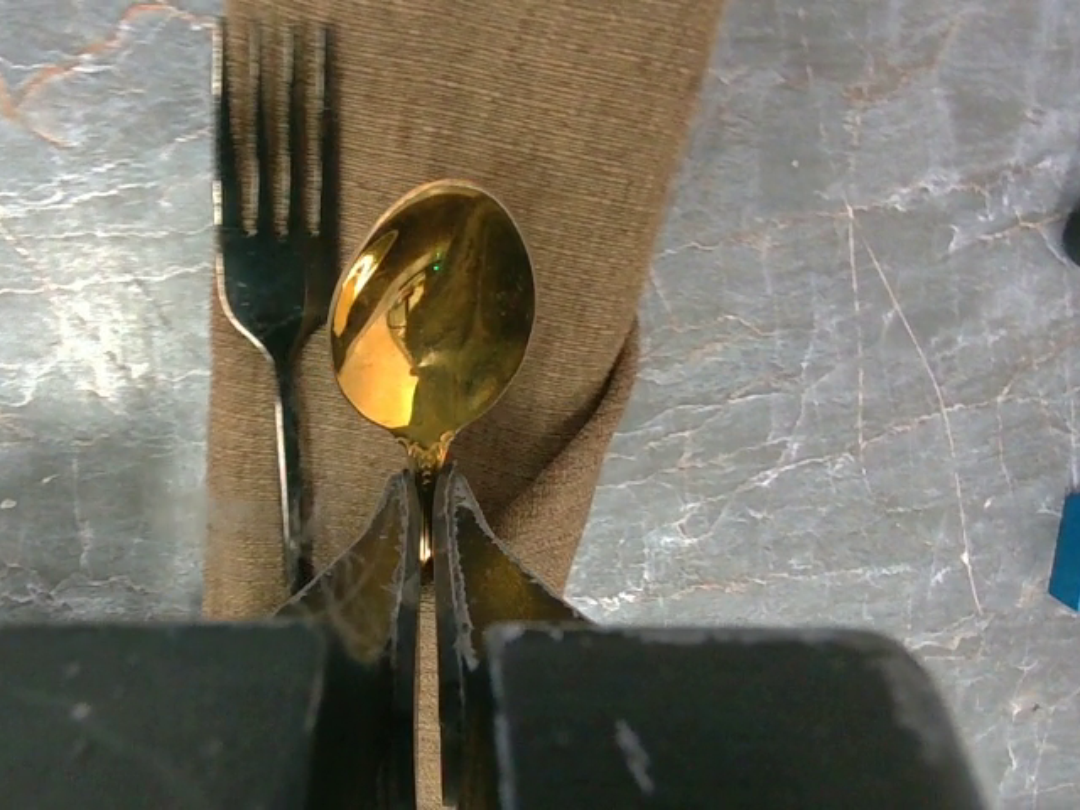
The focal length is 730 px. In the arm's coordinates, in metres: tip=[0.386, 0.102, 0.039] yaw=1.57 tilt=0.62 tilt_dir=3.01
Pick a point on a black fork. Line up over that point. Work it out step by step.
Black fork: at (275, 270)
Spot straight below the gripper: (421, 443)
Gap right in the picture ≈ -0.031 m
Gap up in the picture ≈ 0.043 m
Picture right, in the arm's axes = (cos(yaw), sin(yaw)) = (cos(1.57), sin(1.57)) = (0.001, 1.000)
Picture up, in the arm's axes = (-sin(yaw), cos(yaw)) = (-1.000, 0.001)
Move = gap right × picture right + gap up × picture up = -0.031 × (0.001, 1.000) + 0.043 × (-1.000, 0.001) = (-0.043, -0.031) m
New position = tip + move = (0.386, 0.102) + (-0.043, -0.031) = (0.343, 0.071) m
Distance to move = √((-0.043)² + (-0.031)²) = 0.053 m
Lined up before moving (within 0.02 m)? 0.053 ≥ 0.02, so no
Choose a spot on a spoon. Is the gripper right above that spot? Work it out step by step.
Spoon: at (434, 296)
Spot straight below the gripper: (421, 443)
Gap right in the picture ≈ 0.000 m
Gap up in the picture ≈ 0.041 m
Picture right, in the arm's axes = (cos(yaw), sin(yaw)) = (cos(1.57), sin(1.57)) = (0.001, 1.000)
Picture up, in the arm's axes = (-sin(yaw), cos(yaw)) = (-1.000, 0.001)
Move = gap right × picture right + gap up × picture up = 0.000 × (0.001, 1.000) + 0.041 × (-1.000, 0.001) = (-0.041, 0.000) m
New position = tip + move = (0.386, 0.102) + (-0.041, 0.000) = (0.345, 0.102) m
Distance to move = √((-0.041)² + 0.000²) = 0.041 m
Lined up (within 0.02 m)? 0.041 ≥ 0.02, so no
